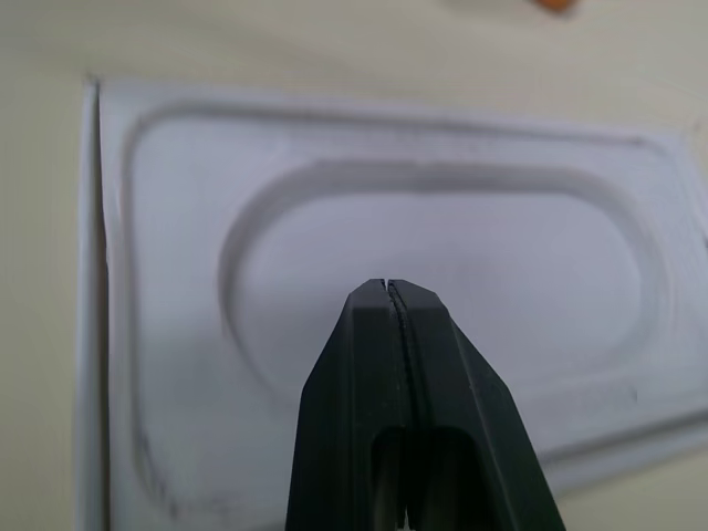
### Work out how far the oval relief seen at (443, 245) is from the camera's viewpoint.
117 millimeters

### Is the distance from the camera to the spot at pixel (448, 428) greater than the distance to the spot at pixel (219, 332)? (yes/no)
No

### What's the depth of the spot at pixel (465, 238) in this frame?
120 millimeters

### At what distance from the camera does the spot at pixel (106, 141) appear?
94 millimeters

### Which is nearest the camera out of the spot at pixel (211, 374) and the spot at pixel (376, 235)?
The spot at pixel (211, 374)

### is the spot at pixel (191, 131) closer than 40 millimeters to the camera
(yes/no)
No

### From the spot at pixel (106, 141), how far is the oval relief seen at (443, 245)?
84 millimeters

